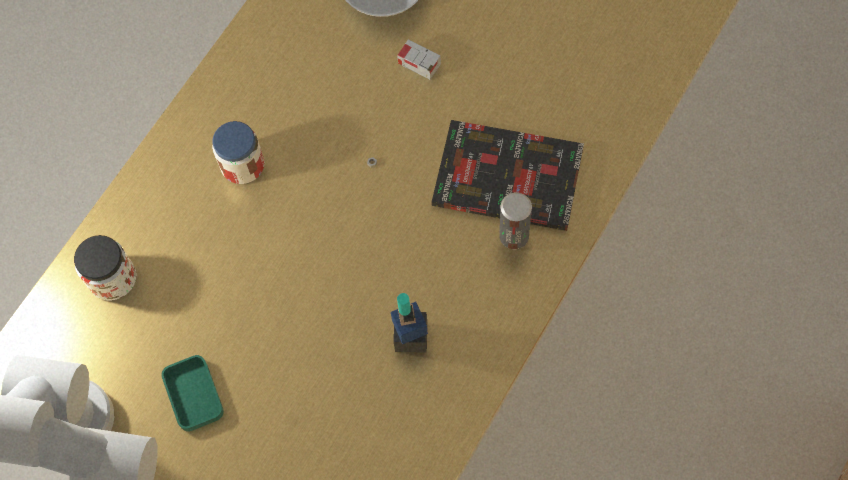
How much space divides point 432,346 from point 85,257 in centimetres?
61.4

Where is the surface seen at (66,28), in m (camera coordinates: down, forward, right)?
(-0.567, 3.547, -0.959)

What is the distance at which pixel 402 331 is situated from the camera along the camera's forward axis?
2.195 m

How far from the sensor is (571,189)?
237.6 cm

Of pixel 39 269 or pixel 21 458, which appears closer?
pixel 21 458

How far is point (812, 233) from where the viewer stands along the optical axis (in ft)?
10.641

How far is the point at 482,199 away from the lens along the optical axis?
7.791 ft

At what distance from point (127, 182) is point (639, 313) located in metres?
1.330

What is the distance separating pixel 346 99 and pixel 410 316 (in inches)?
20.39

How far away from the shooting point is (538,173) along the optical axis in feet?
7.843

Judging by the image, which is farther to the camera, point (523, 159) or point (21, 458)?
point (523, 159)

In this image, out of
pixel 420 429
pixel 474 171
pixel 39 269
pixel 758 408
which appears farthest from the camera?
pixel 39 269

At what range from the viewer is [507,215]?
2.234 m

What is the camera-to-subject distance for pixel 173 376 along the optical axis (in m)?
2.282

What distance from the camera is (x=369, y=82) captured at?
249.5cm

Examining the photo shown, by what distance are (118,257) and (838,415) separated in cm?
172.9

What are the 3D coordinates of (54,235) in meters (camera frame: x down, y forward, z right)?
(-0.011, 3.314, -0.926)

